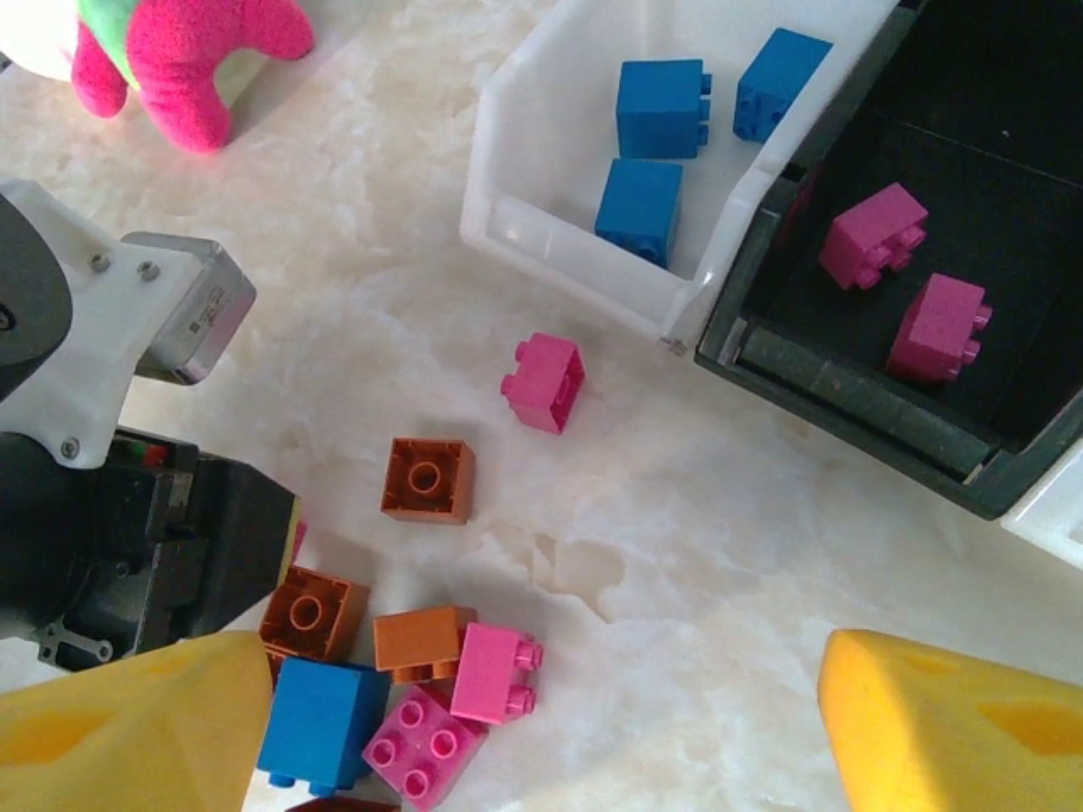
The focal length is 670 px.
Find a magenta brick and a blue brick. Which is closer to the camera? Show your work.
Magenta brick: pixel (934, 347), depth ≈ 24.5 cm
Blue brick: pixel (784, 66), depth ≈ 30.0 cm
Comparison: 24.5 < 30.0
Answer: magenta brick
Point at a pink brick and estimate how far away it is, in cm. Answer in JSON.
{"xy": [874, 237], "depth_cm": 26.4}
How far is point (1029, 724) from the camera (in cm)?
7.0
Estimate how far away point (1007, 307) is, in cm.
27.7
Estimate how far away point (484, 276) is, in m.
0.329
